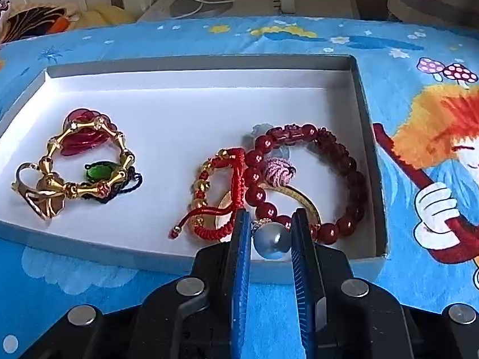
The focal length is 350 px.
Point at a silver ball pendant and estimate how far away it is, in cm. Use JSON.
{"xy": [271, 237], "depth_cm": 11.7}
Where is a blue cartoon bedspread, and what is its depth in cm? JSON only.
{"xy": [466, 107], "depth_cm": 26.5}
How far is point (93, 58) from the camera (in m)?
0.344
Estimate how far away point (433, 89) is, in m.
0.281
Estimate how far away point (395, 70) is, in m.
0.303
